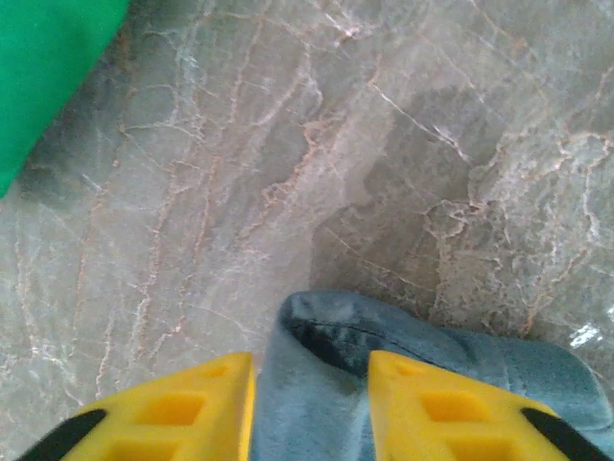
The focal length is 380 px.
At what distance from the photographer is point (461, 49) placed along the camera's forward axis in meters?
0.092

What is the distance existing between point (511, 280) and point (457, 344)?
0.023 metres

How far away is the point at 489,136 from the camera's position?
0.095 meters

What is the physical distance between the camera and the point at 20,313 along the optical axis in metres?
0.171

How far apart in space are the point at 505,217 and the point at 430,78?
0.041 meters

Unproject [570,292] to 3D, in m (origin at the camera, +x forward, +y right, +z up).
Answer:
(0.097, 0.068, -0.017)

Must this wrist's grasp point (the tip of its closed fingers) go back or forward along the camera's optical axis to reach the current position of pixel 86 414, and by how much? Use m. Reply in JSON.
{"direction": "back", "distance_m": 0.030}

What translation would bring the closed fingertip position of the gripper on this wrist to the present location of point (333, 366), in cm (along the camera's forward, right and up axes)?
(0.7, 0.6, -0.2)

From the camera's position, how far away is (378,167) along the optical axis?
0.345ft

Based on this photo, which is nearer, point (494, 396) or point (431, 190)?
point (494, 396)

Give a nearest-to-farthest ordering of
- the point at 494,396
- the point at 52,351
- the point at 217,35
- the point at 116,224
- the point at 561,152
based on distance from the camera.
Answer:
the point at 494,396 → the point at 561,152 → the point at 217,35 → the point at 116,224 → the point at 52,351

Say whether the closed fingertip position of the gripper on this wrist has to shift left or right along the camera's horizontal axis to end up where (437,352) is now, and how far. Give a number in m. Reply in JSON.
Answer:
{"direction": "right", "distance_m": 0.032}

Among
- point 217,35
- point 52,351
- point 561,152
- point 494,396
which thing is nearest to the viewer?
point 494,396

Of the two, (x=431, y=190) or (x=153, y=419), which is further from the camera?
(x=431, y=190)

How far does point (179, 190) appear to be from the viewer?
128 millimetres

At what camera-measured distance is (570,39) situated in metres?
0.085

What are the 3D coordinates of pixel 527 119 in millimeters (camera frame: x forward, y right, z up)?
(91, 53, 26)

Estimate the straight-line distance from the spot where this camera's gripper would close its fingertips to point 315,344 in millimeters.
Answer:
11

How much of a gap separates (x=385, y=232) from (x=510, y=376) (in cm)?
4.8

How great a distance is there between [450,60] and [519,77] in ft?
0.055

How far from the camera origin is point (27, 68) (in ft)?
0.316

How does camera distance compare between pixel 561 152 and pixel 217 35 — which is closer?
pixel 561 152

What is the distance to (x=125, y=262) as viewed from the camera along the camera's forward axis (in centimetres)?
14.3

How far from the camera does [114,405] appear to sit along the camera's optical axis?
0.216 feet

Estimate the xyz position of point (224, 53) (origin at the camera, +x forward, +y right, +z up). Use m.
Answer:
(0.112, -0.026, 0.052)

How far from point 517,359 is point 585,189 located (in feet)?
0.150

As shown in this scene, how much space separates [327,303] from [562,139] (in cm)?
7.2
